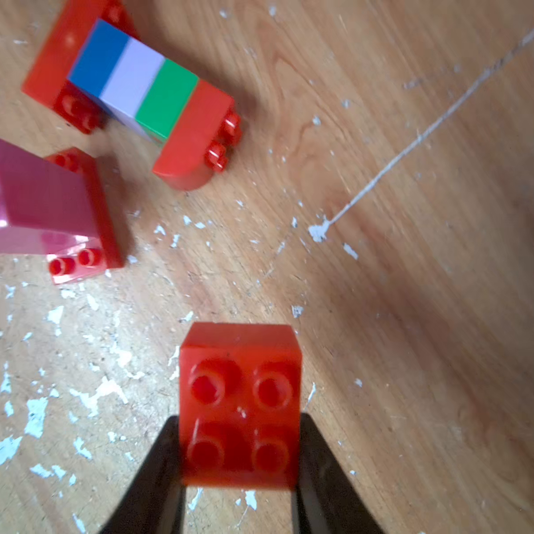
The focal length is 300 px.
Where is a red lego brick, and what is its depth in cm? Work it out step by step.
Pixel: (240, 362)
Edge pixels: (180, 404), (299, 407)
Size in pixels = √((299 - 180)² + (407 - 404)²) = 119 px
Real size ≈ 2.9 cm
Distance = focal length × real size / size in pixels = 300 × 2.9 / 119 = 7.3 cm
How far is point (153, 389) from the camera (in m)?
0.177
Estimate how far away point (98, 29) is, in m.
0.146
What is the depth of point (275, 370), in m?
0.072
